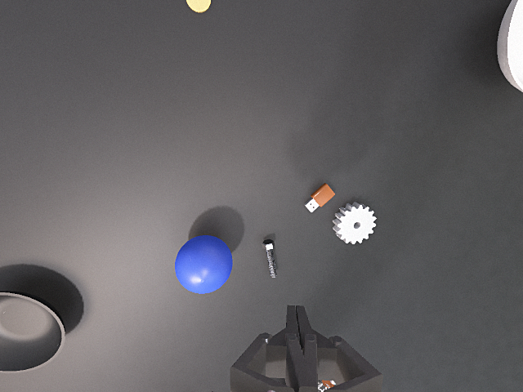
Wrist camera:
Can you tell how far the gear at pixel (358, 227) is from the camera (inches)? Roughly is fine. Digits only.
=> 11
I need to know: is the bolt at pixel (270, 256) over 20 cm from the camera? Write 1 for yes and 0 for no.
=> 1
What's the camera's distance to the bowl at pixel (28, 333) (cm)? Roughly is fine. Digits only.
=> 25
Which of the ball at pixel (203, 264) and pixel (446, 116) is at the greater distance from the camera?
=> pixel (446, 116)
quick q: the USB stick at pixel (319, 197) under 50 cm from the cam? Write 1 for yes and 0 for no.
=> 1
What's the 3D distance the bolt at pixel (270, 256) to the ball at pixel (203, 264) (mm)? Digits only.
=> 86
